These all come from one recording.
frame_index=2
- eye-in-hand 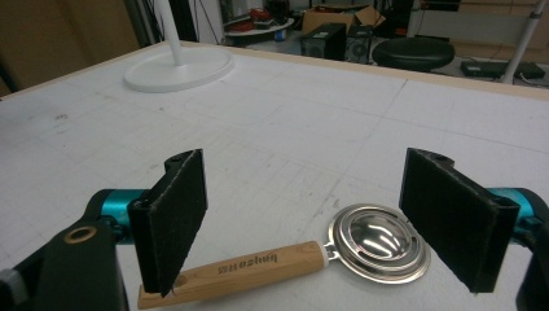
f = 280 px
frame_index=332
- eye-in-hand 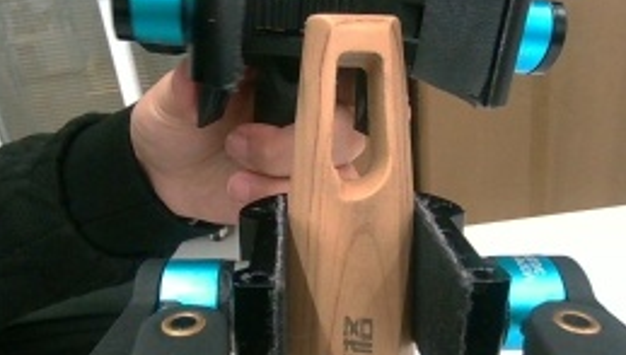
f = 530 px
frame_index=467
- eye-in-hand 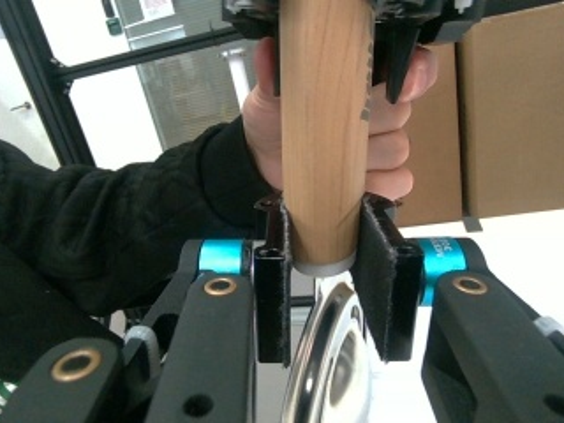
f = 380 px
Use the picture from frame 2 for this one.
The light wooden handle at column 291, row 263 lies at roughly 19 cm from the camera.
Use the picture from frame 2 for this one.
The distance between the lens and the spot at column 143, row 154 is 33 cm.
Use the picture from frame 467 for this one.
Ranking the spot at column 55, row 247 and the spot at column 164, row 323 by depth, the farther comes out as the spot at column 55, row 247.
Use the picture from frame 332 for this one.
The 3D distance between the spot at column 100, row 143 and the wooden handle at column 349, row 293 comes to 23 cm.
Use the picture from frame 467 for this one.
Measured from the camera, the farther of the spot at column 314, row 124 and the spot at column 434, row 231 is the spot at column 434, row 231.
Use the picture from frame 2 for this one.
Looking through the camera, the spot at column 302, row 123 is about 36 cm away.
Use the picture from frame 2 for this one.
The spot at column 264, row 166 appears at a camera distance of 30 cm.
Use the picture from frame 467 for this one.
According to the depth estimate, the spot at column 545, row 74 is 151 cm from the camera.
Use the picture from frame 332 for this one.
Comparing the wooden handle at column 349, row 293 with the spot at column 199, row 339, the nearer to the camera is the spot at column 199, row 339.
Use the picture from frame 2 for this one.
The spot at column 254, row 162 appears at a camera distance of 30 cm.
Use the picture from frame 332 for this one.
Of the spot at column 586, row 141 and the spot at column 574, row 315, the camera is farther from the spot at column 586, row 141.
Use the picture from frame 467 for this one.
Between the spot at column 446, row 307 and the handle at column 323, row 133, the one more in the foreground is the spot at column 446, row 307.
